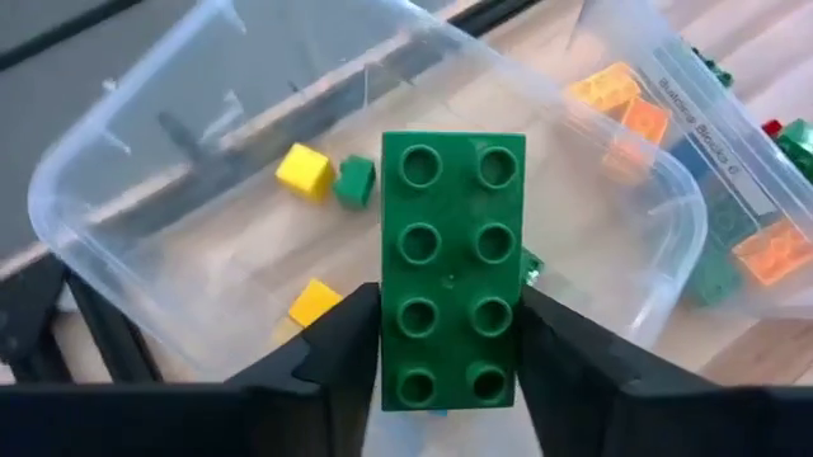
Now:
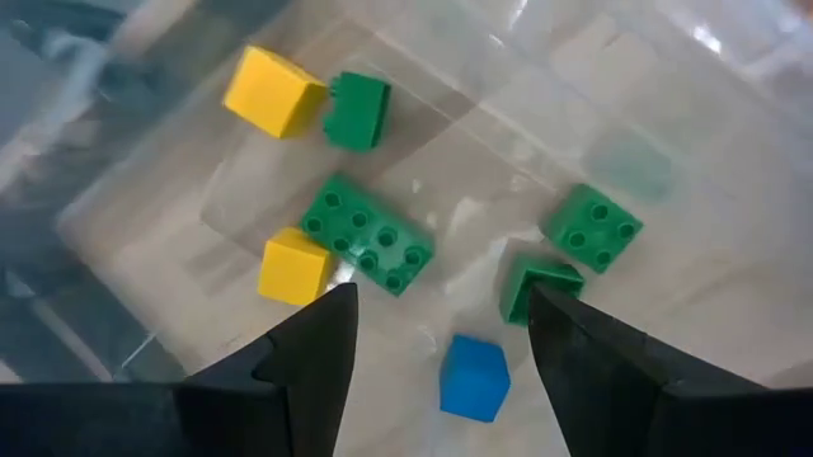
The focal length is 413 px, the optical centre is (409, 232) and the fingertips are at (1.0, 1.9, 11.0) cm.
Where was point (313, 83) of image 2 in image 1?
[330, 161]
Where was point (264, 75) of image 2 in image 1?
[305, 155]
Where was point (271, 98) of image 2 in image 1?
[305, 168]
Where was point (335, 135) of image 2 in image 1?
[340, 192]
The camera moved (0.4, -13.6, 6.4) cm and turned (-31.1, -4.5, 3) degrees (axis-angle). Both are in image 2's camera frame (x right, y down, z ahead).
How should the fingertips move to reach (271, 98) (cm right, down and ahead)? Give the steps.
Same point in image 1: (305, 168)
Lens distortion: small
Corrected for the turn = (305, 168) rotated by (31.1, 4.5, -3) degrees = (305, -102)
Disparity in y = -102 − 98 = -200 px
Pixels from centre = -102 − 232 = -334 px
Depth = (focal length × move down − pixels from centre × move ahead) ÷ disparity = (413 × (-13.6) − (-334) × 6.4) ÷ (-200) = (-5616.8 − (-2137.6)) ÷ (-200) = -3479.2 ÷ (-200) = 17.4 cm
Right of the camera = (x − centre x) × depth ÷ focal length = (271 − 409) × 17.4 ÷ 413 = -5.8 cm
Down from the camera = (y − centre y) × depth ÷ focal length = (98 − 232) × 17.4 ÷ 413 = -5.6 cm
From the fingertips = (right, down, depth) − fingertips = (-5.8, -5.6, 17.4) − (1.0, 1.9, 11.0) = (-6.8, -7.5, 6.4) cm
If I closed now, would that point be between the fingertips? no
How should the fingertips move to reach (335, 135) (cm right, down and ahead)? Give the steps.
Same point in image 1: (340, 192)
Lens distortion: small
Corrected for the turn = (340, 192) rotated by (31.1, 4.5, -3) degrees = (352, -69)
Disparity in y = -69 − 135 = -204 px
Pixels from centre = -69 − 232 = -301 px
Depth = (focal length × move down − pixels from centre × move ahead) ÷ disparity = (413 × (-13.6) − (-301) × 6.4) ÷ (-204) = (-5616.8 − (-1926.4)) ÷ (-204) = -3690.4 ÷ (-204) = 18.1 cm
Right of the camera = (x − centre x) × depth ÷ focal length = (335 − 409) × 18.1 ÷ 413 = -3.2 cm
Down from the camera = (y − centre y) × depth ÷ focal length = (135 − 232) × 18.1 ÷ 413 = -4.3 cm
From the fingertips = (right, down, depth) − fingertips = (-3.2, -4.3, 18.1) − (1.0, 1.9, 11.0) = (-4.2, -6.2, 7.1) cm
If I closed now, would that point be between the fingertips? no
